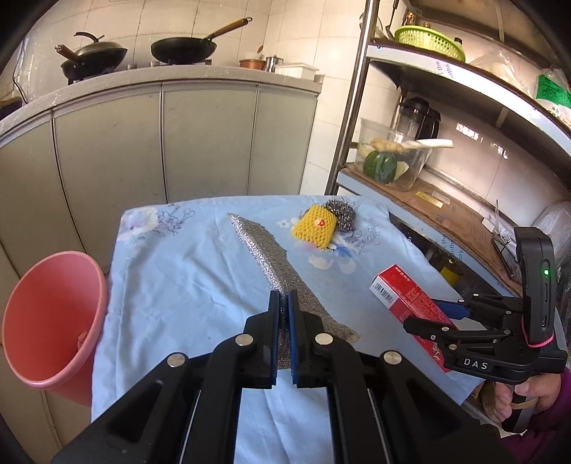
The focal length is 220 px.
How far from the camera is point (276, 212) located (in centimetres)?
39.6

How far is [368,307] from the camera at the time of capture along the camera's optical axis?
0.869 ft

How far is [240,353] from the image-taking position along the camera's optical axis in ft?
0.231

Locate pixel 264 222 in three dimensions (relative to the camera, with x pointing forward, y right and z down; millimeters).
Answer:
(378, -33, -34)

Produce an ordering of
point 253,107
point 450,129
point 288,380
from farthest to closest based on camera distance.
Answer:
1. point 253,107
2. point 450,129
3. point 288,380

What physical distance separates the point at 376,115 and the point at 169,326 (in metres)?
1.017

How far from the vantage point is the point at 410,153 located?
50.0 cm

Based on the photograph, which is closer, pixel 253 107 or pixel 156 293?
pixel 156 293

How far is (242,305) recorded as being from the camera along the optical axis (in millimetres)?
240

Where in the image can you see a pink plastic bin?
(54, 321)

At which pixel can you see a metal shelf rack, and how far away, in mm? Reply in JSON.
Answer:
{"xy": [353, 100], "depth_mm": 478}

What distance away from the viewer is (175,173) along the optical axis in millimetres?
731

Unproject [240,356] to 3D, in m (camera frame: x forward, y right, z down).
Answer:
(0.070, -0.015, 0.040)

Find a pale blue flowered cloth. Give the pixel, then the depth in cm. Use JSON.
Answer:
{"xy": [178, 271], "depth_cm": 26.1}

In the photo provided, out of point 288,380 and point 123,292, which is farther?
point 123,292

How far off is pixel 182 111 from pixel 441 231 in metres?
0.859

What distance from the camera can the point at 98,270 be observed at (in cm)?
21.3

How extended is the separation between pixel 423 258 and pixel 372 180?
277 mm

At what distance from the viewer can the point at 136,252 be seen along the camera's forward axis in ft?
0.841

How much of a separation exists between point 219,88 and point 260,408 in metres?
0.887
